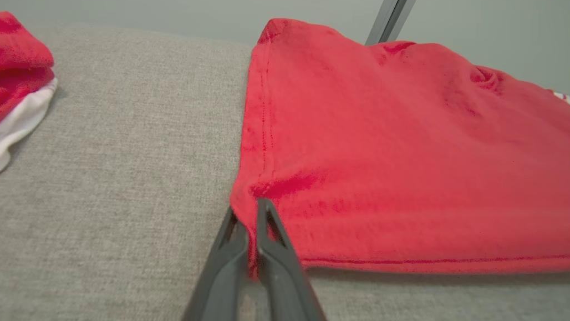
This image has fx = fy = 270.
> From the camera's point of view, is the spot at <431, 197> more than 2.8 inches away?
Yes
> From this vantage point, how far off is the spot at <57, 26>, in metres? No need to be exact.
I'd estimate 0.24 metres.
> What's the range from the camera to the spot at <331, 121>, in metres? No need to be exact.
0.18 metres.
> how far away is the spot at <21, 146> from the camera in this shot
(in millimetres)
Its depth is about 116 millimetres.
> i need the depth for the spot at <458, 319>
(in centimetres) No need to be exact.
Around 11 centimetres.
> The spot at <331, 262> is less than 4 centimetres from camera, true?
No
